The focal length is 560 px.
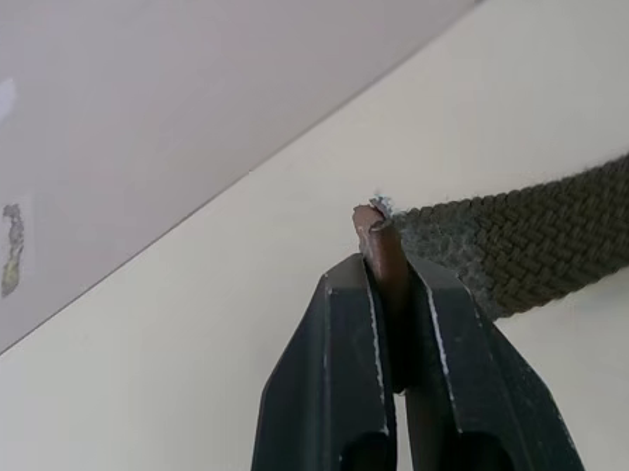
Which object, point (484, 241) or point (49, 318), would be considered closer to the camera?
point (484, 241)

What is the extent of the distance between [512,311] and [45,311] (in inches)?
7.29

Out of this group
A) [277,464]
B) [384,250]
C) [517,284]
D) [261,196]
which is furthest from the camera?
[261,196]

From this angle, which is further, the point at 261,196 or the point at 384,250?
the point at 261,196

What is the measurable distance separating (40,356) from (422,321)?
0.626 ft

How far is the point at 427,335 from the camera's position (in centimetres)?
7.2

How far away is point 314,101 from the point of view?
0.24 m

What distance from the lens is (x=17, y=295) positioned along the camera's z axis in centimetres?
24.3

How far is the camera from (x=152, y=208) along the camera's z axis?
24.0 cm

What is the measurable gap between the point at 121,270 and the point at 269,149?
0.254ft

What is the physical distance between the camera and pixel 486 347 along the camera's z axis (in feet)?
0.22

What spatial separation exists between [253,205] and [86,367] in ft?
0.28

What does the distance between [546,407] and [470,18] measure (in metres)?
0.20

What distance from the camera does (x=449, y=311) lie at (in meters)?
0.07

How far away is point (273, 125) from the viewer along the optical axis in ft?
0.79

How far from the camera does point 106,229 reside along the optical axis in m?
0.24

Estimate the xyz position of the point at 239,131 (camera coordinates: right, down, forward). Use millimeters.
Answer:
(-33, -46, 246)

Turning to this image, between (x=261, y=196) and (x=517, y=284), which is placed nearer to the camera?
(x=517, y=284)

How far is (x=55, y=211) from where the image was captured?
266mm

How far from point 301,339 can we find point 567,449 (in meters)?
0.03

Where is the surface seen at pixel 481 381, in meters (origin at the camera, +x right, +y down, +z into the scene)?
(0.019, 0.017, 0.063)

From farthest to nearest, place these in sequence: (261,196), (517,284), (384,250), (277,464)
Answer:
(261,196)
(517,284)
(384,250)
(277,464)

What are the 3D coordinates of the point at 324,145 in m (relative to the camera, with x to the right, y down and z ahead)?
(0.004, -0.036, 0.221)
